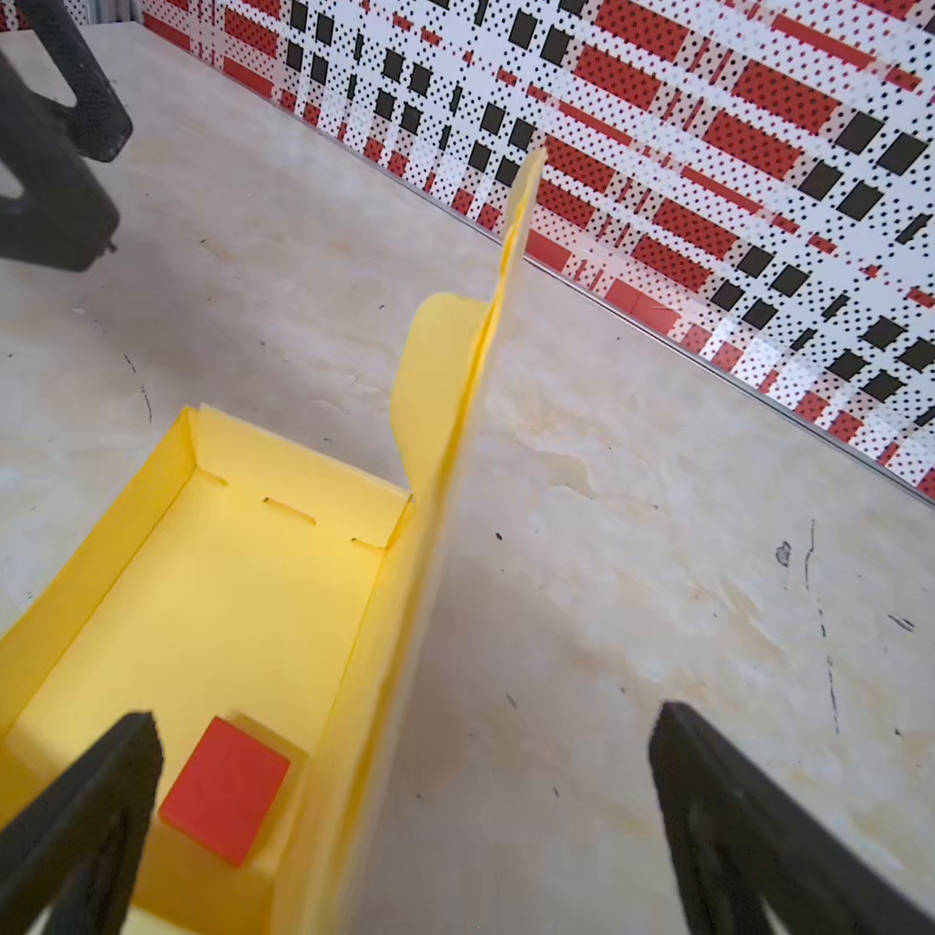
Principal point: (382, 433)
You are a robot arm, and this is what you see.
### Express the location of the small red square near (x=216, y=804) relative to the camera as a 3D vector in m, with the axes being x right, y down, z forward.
(-0.057, 0.110, 0.174)

